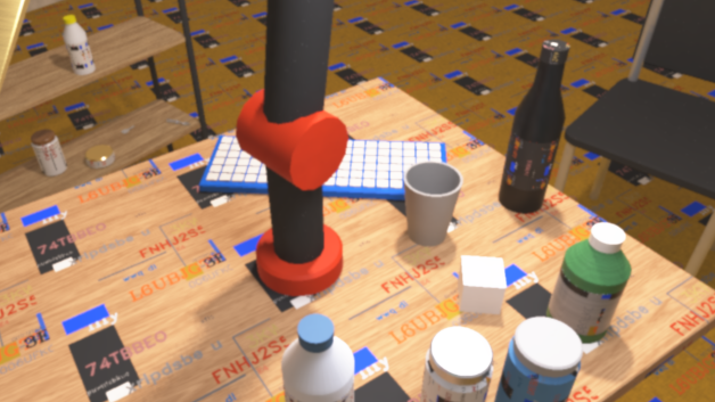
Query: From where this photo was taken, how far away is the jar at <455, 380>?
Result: 0.542 m
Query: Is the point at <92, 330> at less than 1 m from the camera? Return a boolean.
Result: True
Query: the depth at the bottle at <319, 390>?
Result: 0.505 m
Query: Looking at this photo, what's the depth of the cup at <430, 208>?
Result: 0.749 m
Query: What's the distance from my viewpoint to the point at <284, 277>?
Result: 0.711 m
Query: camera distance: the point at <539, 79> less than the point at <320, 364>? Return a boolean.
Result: False
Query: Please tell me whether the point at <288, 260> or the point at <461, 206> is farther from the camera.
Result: The point at <461, 206>
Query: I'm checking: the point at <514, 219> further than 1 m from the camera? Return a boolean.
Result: False
